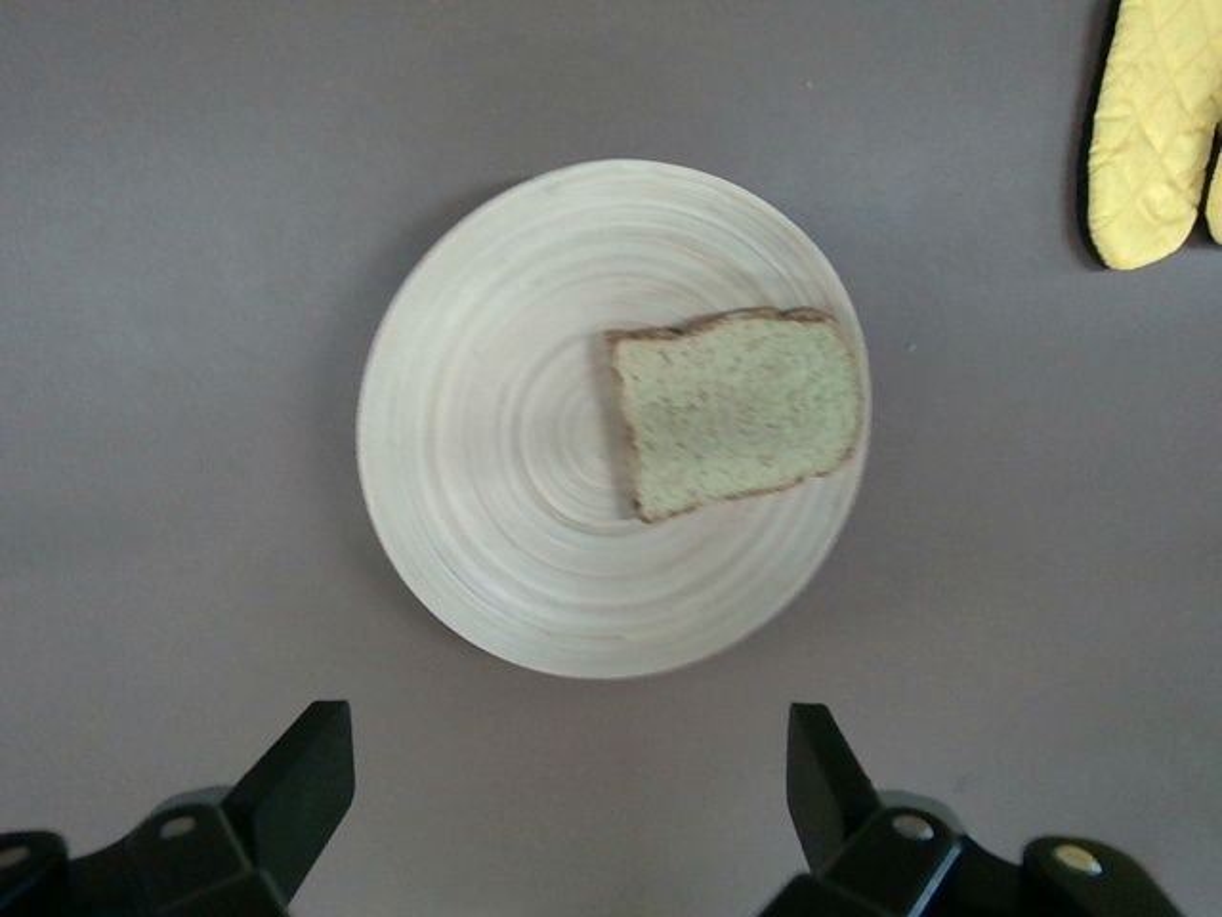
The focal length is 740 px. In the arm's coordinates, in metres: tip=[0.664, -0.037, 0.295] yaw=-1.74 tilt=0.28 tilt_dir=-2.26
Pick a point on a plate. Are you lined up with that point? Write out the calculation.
Plate: at (489, 447)
Going straight down, the gripper lands at: (482, 472)
Error right in the picture ≈ 0.005 m
Error up in the picture ≈ 0.014 m
Picture right, in the arm's axes = (cos(yaw), sin(yaw)) = (cos(-1.74), sin(-1.74)) = (-0.168, -0.986)
Picture up, in the arm's axes = (-sin(yaw), cos(yaw)) = (0.986, -0.168)
Move = error right * picture right + error up * picture up = 0.005 * (-0.168, -0.986) + 0.014 * (0.986, -0.168) = (0.013, -0.007) m
Goal = tip + move = (0.664, -0.037) + (0.013, -0.007) = (0.677, -0.044) m
Length of the move = sqrt(0.013^2 + (-0.007)^2) = 0.015 m
Lined up (within 0.02 m)? 0.015 < 0.02, so yes
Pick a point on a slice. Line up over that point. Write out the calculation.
Slice: at (739, 402)
Going straight down, the gripper lands at: (482, 472)
Error right in the picture ≈ 0.151 m
Error up in the picture ≈ 0.035 m
Picture right, in the arm's axes = (cos(yaw), sin(yaw)) = (cos(-1.74), sin(-1.74)) = (-0.168, -0.986)
Picture up, in the arm's axes = (-sin(yaw), cos(yaw)) = (0.986, -0.168)
Move = error right * picture right + error up * picture up = 0.151 * (-0.168, -0.986) + 0.035 * (0.986, -0.168) = (0.009, -0.155) m
Goal = tip + move = (0.664, -0.037) + (0.009, -0.155) = (0.673, -0.192) m
Length of the move = sqrt(0.009^2 + (-0.155)^2) = 0.155 m
Already lined up (within 0.02 m)? 0.155 >= 0.02, so no
